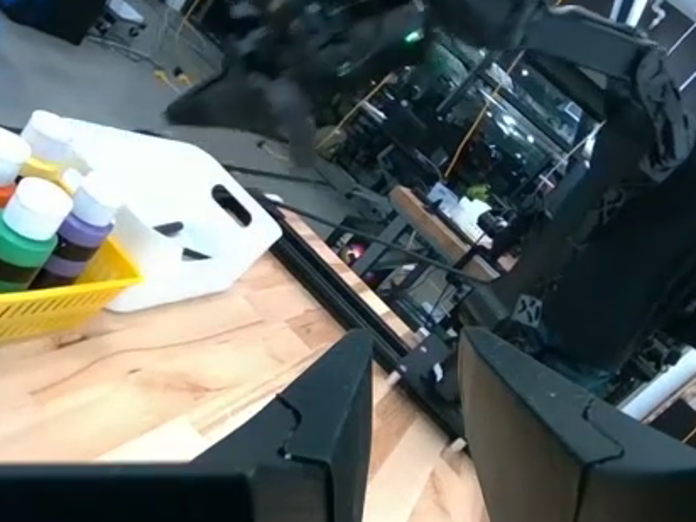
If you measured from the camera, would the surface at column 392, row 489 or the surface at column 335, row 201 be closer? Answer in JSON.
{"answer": "surface at column 392, row 489"}
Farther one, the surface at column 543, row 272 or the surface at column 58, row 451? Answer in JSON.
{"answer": "surface at column 543, row 272"}
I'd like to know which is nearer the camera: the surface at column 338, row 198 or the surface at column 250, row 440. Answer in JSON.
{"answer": "surface at column 250, row 440"}
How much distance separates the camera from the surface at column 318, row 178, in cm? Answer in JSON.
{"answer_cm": 458.9}
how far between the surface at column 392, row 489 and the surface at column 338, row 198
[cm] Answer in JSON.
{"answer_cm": 410.5}
